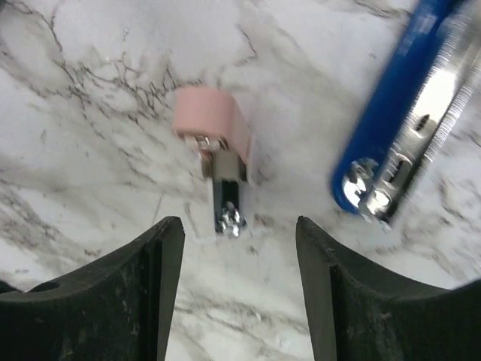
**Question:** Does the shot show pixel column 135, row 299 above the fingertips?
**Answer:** No

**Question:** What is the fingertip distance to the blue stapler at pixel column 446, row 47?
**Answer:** Around 0.11 metres

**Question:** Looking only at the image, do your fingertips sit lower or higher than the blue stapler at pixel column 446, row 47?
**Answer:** Lower

